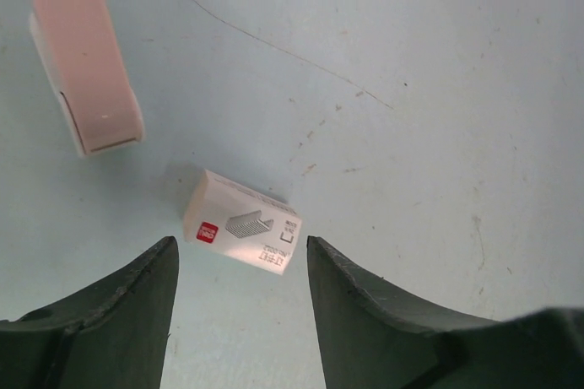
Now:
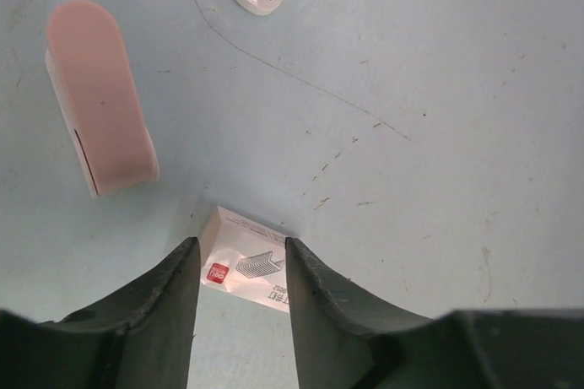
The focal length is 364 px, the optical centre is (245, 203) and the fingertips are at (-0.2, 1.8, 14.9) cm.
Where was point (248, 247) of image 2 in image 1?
[236, 207]
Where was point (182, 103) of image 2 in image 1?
[166, 70]
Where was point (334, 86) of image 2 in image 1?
[315, 56]
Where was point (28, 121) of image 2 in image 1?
[14, 86]
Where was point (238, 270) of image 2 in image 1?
[227, 230]
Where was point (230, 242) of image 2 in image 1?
[218, 202]
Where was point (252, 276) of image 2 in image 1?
[242, 236]
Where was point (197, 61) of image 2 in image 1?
[179, 30]
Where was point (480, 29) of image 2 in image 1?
[455, 3]
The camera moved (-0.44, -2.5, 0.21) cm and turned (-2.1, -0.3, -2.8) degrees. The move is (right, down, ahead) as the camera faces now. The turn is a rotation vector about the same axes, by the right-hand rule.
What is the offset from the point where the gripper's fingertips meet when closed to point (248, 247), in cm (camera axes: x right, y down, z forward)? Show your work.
Same point in image 1: (236, 207)
Lens distortion: small
With the camera's turn undone = (236, 207) rotated by (2.1, 0.3, 2.8) degrees = (238, 193)
Parallax in y = 193 - 247 = -54 px
Pixels from centre = 193 - 203 = -10 px
Depth = (focal length · move down - pixels from centre · move ahead) / parallax = (364 · (-2.5) - (-10) · 0.21) / (-54) = (-910 - (-2.1)) / (-54) = -907.9 / (-54) = 16.8 cm
Right of the camera = (x - centre x) · depth / focal length = (248 - 245) · 16.8 / 364 = 0.1 cm
Down from the camera = (y - centre y) · depth / focal length = (247 - 203) · 16.8 / 364 = 2.0 cm
Offset = (right, down, depth) - fingertips = (0.1, 2.0, 16.8) - (-0.2, 1.8, 14.9) = (0.3, 0.2, 1.9) cm
Between the fingers? maybe
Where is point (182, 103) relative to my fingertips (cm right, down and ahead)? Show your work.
Same point in image 1: (166, 70)
Lens distortion: small
With the camera's turn undone = (166, 70) rotated by (2.1, 0.3, 2.8) degrees = (174, 51)
Parallax in y = 51 - 103 = -52 px
Pixels from centre = 51 - 203 = -152 px
Depth = (focal length · move down - pixels from centre · move ahead) / parallax = (364 · (-2.5) - (-152) · 0.21) / (-52) = (-910 - (-31.92)) / (-52) = -878.08 / (-52) = 16.9 cm
Right of the camera = (x - centre x) · depth / focal length = (182 - 245) · 16.9 / 364 = -2.9 cm
Down from the camera = (y - centre y) · depth / focal length = (103 - 203) · 16.9 / 364 = -4.6 cm
Offset = (right, down, depth) - fingertips = (-2.9, -4.6, 16.9) - (-0.2, 1.8, 14.9) = (-2.7, -6.4, 2.0) cm
Between the fingers? no
